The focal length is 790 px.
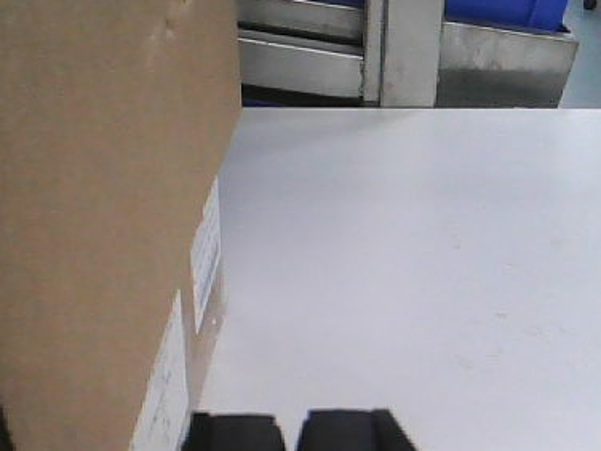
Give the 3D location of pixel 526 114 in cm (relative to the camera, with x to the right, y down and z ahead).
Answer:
(19.5, -9.6, 69.3)

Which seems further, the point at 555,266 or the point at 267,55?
the point at 267,55

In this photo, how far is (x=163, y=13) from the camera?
0.224 m

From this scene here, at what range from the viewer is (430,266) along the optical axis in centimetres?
48.5

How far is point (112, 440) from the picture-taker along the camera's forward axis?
0.575 ft

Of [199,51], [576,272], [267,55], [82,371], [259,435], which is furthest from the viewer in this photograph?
[267,55]

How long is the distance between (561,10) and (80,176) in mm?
671

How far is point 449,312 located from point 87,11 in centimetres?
32.3

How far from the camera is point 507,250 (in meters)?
0.501

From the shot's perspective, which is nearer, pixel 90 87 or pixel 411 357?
pixel 90 87

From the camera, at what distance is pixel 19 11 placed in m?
0.127

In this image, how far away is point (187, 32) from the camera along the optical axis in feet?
0.837

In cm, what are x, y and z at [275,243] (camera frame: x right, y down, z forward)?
(-1.6, 1.2, 51.0)

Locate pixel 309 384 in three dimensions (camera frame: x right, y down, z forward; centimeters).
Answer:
(0.4, 7.9, 39.0)

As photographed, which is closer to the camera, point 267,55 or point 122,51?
point 122,51

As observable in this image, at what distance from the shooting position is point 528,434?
360 millimetres

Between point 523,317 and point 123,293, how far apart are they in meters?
0.302

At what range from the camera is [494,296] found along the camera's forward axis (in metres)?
0.456

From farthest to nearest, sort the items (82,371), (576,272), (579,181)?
1. (579,181)
2. (576,272)
3. (82,371)

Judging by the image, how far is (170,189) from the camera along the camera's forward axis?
23.2 centimetres

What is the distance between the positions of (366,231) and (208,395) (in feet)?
0.604

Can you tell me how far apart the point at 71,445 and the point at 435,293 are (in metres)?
0.333

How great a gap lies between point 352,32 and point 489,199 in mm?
249
